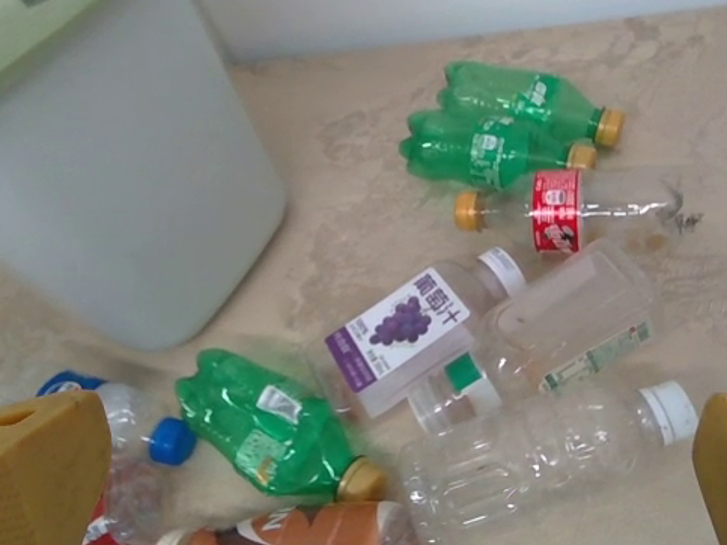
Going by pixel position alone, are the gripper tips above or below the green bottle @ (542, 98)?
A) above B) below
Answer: B) below
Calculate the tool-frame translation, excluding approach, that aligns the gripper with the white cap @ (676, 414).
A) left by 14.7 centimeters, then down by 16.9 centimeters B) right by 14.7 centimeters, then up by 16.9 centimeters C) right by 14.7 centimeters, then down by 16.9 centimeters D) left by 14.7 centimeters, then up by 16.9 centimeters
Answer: C) right by 14.7 centimeters, then down by 16.9 centimeters
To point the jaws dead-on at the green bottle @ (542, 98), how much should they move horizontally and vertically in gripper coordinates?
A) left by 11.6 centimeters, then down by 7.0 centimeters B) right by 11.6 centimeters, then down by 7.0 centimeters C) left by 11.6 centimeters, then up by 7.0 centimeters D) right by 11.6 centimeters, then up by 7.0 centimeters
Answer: B) right by 11.6 centimeters, then down by 7.0 centimeters
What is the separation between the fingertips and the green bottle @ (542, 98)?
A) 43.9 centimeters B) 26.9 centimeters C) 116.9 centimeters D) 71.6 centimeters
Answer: A) 43.9 centimeters
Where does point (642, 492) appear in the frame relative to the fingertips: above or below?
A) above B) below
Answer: B) below
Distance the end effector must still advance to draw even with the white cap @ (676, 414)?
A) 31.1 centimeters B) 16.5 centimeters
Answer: B) 16.5 centimeters
